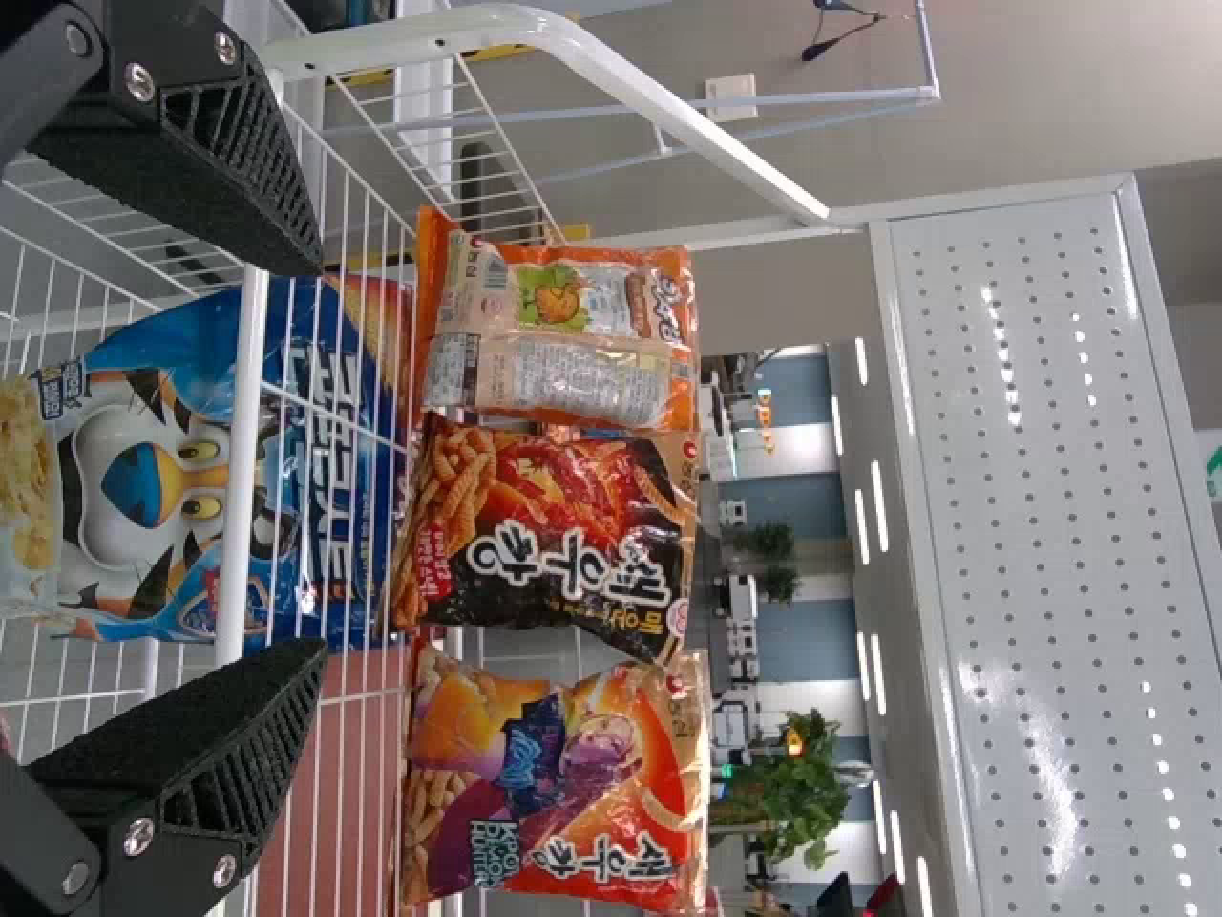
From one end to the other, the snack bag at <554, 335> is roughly 205 millimetres.
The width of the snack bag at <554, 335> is 134 millimetres.
